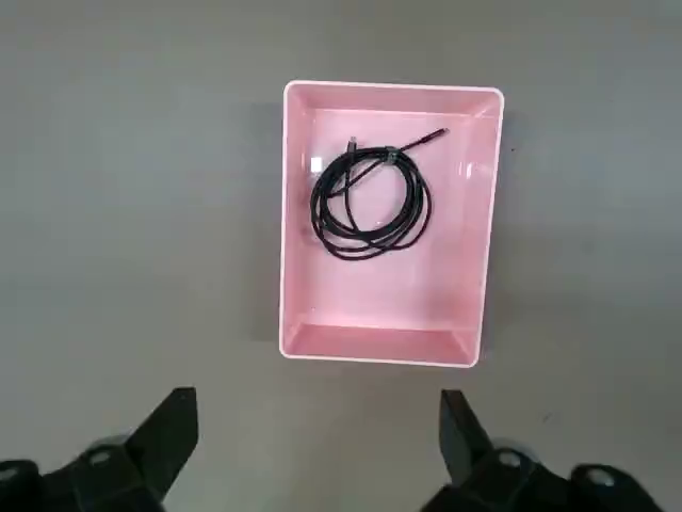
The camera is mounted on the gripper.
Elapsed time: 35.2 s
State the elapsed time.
The elapsed time is 35.2 seconds.

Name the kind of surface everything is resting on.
A smooth, plain grey surface.

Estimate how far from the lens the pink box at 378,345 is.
Around 54.7 cm.

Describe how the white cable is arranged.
The cable is black, and it's coiled.

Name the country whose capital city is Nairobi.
Nairobi is the capital of Kenya.

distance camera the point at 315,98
Around 50.6 cm.

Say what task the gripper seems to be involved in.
It seems to be picking up a coiled cable from a tray or placing it there.

